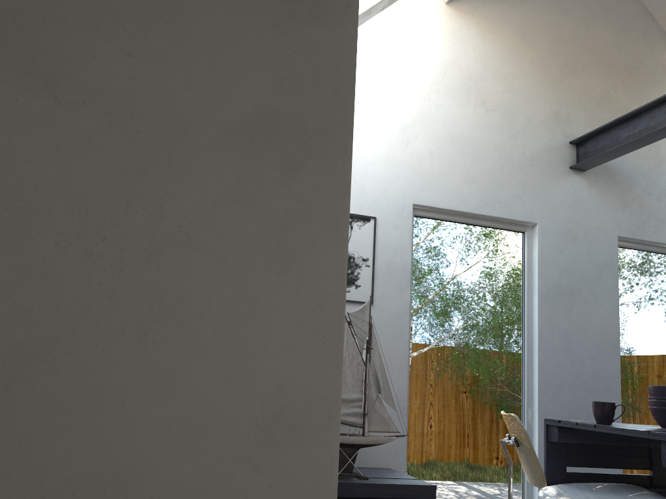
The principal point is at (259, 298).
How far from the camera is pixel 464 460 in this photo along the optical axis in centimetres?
380

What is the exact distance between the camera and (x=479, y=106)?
13.3 feet

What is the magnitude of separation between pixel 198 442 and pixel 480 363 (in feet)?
9.54

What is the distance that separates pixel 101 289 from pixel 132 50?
0.70m

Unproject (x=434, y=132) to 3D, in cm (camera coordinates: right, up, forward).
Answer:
(120, 115, 393)

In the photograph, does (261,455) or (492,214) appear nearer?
(261,455)

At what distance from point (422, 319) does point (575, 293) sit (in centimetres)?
120

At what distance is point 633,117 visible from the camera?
3.75 metres

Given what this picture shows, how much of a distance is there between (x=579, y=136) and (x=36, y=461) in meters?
4.24

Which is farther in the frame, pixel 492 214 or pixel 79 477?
pixel 492 214

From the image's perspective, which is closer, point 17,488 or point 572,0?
point 17,488

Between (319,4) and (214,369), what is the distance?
119 centimetres

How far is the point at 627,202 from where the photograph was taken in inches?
169

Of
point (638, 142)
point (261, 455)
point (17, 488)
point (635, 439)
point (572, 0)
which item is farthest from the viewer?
point (572, 0)

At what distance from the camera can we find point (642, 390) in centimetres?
420

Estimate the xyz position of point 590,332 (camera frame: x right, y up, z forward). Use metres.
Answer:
(2.33, -0.25, 4.06)

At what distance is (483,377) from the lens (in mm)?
3912

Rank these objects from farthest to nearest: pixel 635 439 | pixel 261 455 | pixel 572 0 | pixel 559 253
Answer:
pixel 572 0 → pixel 559 253 → pixel 635 439 → pixel 261 455

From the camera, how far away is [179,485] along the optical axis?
1.52m

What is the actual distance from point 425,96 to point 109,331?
3.25 metres

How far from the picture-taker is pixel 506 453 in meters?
2.79

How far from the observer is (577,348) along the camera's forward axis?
402 cm

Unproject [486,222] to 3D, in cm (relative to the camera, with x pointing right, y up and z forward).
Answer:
(159, 53, 402)
